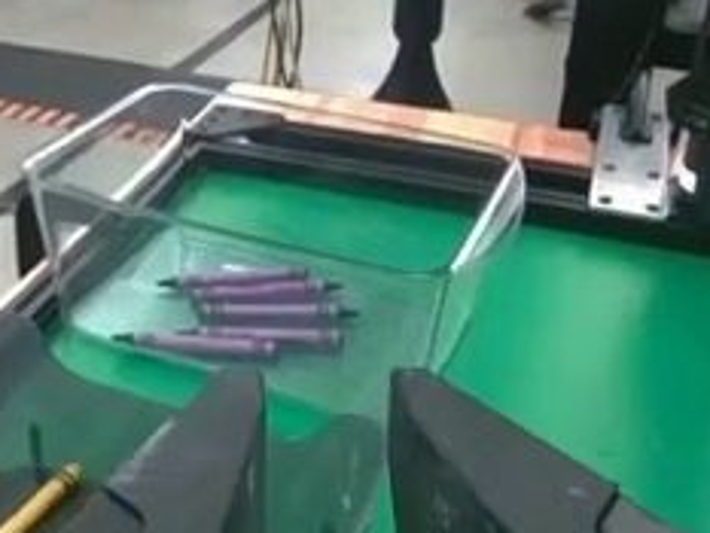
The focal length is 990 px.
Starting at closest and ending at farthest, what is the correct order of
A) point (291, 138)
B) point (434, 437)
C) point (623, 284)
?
1. point (434, 437)
2. point (623, 284)
3. point (291, 138)

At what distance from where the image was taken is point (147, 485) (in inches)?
2.92

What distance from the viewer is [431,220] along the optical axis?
688mm

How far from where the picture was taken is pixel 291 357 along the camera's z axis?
21.33 inches

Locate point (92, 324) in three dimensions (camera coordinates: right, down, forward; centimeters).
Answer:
(-15.0, 3.3, 55.1)

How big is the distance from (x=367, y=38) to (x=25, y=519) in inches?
126.90

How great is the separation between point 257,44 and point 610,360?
300.9 centimetres

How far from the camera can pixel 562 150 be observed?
2.561 ft

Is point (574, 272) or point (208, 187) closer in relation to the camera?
point (574, 272)

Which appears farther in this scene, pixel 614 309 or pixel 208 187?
pixel 208 187

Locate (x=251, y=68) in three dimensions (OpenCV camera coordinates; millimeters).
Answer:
(-348, -651, 3213)

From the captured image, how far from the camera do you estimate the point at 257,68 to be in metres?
3.217

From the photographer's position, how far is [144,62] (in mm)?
3232

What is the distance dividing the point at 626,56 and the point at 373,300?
1.667 ft

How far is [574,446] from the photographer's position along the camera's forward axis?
500 millimetres

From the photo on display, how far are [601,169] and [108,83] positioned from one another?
2.580 m

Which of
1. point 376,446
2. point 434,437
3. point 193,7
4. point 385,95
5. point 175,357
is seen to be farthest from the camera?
point 193,7

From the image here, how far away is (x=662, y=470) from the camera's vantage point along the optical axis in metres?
0.490

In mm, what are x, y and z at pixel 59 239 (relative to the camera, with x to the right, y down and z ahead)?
(-170, -16, 550)

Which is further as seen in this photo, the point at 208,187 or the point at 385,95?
the point at 385,95

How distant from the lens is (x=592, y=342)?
1.898 feet

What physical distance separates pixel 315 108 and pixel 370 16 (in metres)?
2.980

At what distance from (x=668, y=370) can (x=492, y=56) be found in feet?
9.469
